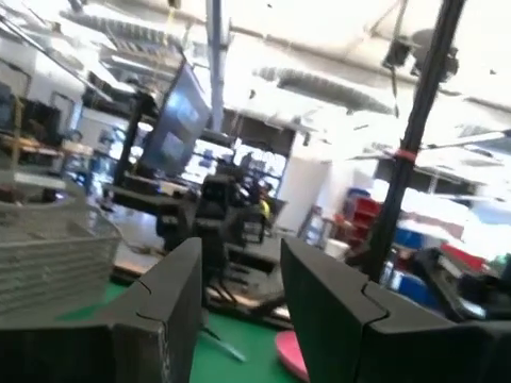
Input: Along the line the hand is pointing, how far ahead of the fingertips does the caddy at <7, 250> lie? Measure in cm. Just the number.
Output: 27.2
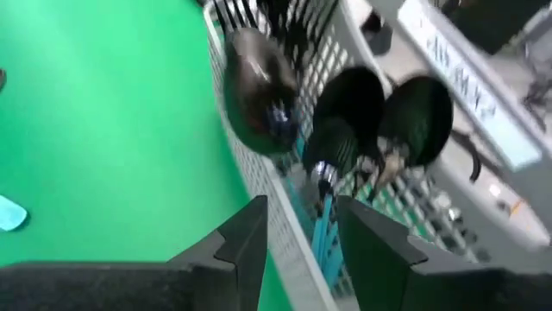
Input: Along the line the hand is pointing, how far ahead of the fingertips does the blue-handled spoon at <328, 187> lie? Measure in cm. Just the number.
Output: 4.3
